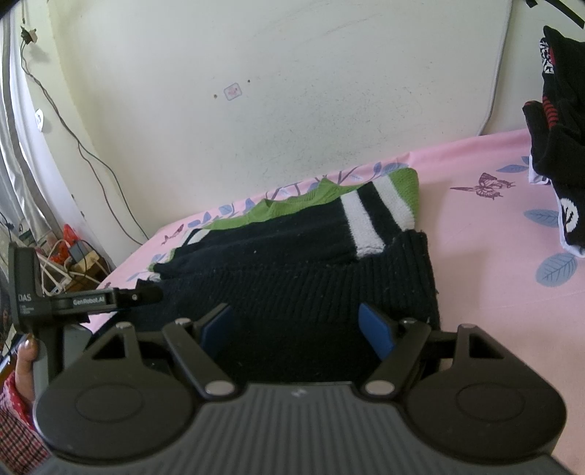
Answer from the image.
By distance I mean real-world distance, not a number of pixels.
**dist pixel (212, 78) to pixel (327, 11)?**
9 in

**What is the Euclidean distance between pixel (117, 389) and pixel (453, 173)?**
14 in

**How far does the camera sit from pixel (327, 11)?**
11 in

**Between pixel (453, 173) and pixel (212, 78), what's closest to the camera?**
Pixel (453, 173)

**Find which of pixel (416, 20) and pixel (157, 60) lies farther from the camera.**
Pixel (157, 60)

**In this picture, how far from the camera is pixel (186, 116)?**
19 in

**I'd like the distance from the camera to pixel (117, 389).**
2 in

